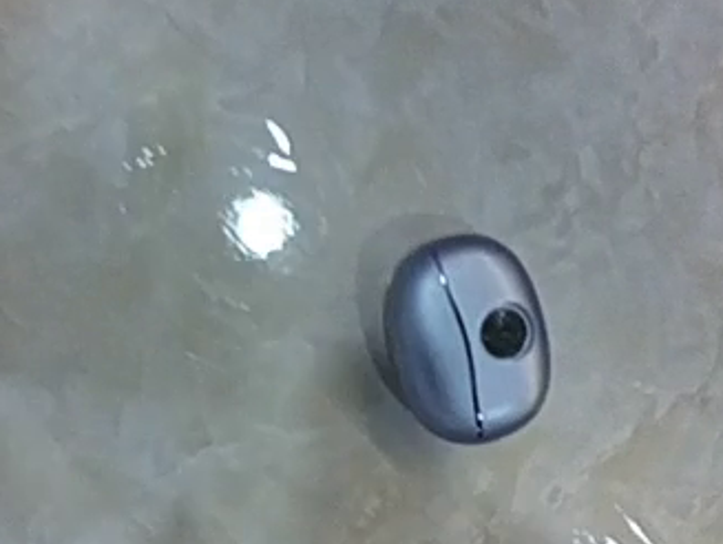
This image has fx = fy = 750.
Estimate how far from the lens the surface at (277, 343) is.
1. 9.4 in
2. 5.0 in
1
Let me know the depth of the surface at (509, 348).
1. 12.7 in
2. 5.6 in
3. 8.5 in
3
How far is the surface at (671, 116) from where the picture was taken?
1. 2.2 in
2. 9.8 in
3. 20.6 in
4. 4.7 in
2
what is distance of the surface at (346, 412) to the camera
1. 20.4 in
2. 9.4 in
2
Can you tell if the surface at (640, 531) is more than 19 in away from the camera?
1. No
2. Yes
1
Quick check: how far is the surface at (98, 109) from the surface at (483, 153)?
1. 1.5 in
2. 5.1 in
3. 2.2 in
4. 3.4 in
2
